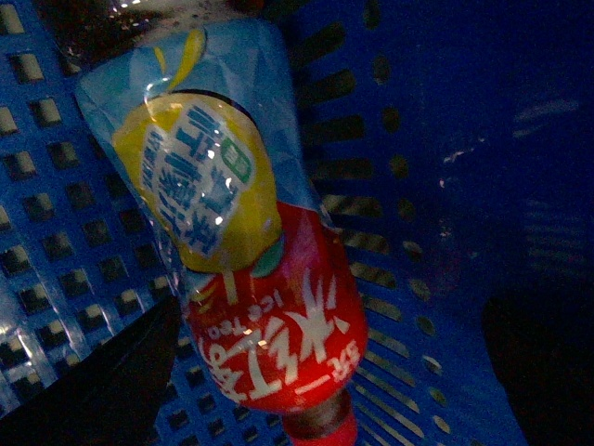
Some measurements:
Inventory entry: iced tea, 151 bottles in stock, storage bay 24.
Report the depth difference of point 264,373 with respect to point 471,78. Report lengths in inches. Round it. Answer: ~1 inch
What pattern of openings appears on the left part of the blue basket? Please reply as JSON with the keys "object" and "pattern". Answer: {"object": "blue basket", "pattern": "grid of square holes"}
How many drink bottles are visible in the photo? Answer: There is one drink bottle visible.
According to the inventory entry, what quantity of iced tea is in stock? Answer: 151 bottles
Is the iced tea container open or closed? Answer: The iced tea container is closed.
